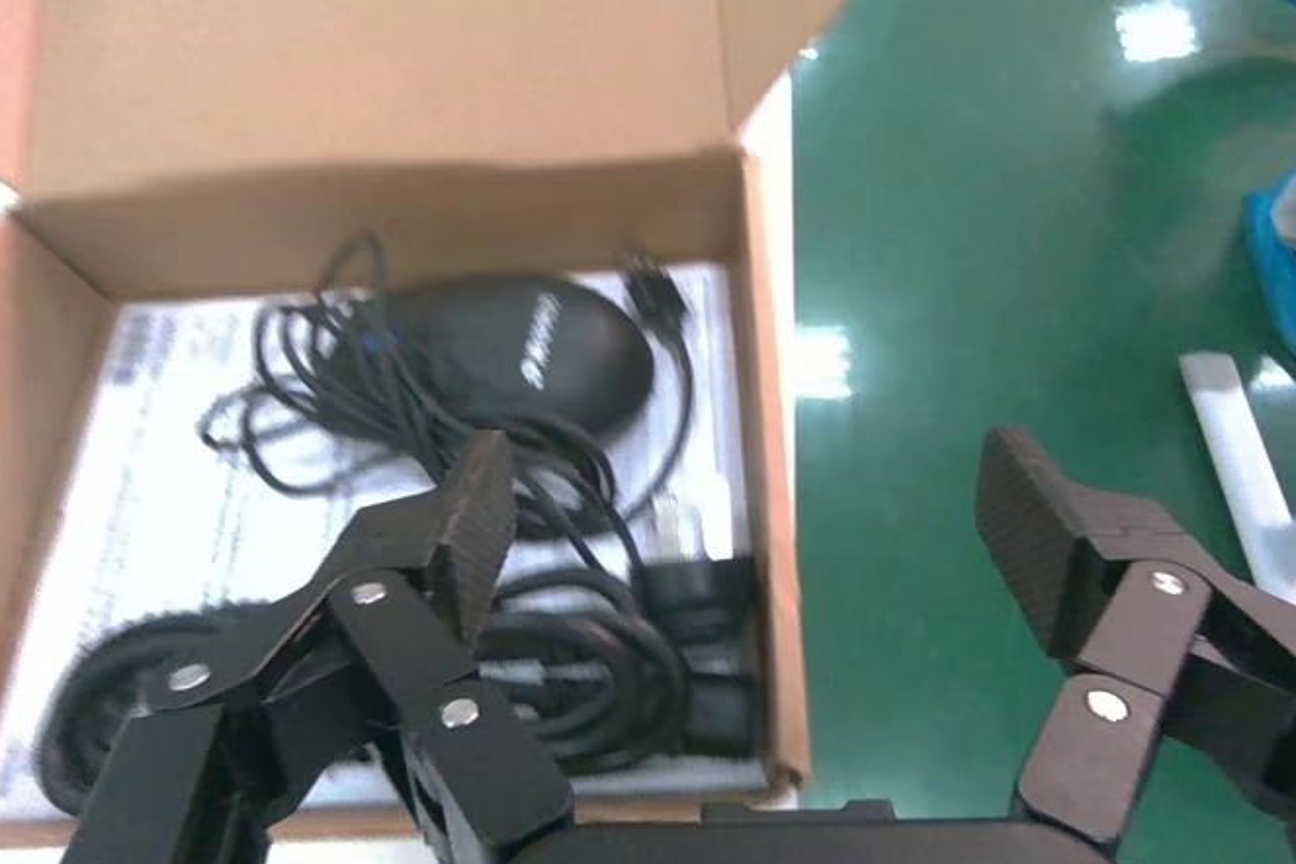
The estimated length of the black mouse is 3.8 inches.
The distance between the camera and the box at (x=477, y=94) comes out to 10.5 inches.
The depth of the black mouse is 10.2 inches.
